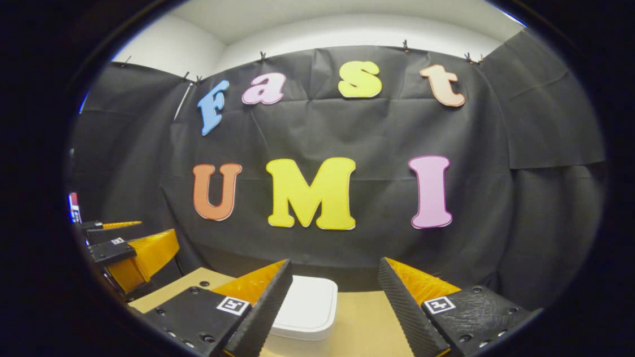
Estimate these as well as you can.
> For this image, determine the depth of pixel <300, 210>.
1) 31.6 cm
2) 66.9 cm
2)
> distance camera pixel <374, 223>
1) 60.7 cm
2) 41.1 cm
1)
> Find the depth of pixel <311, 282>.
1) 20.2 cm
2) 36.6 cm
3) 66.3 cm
2)
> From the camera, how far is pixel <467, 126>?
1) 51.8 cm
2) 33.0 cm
1)
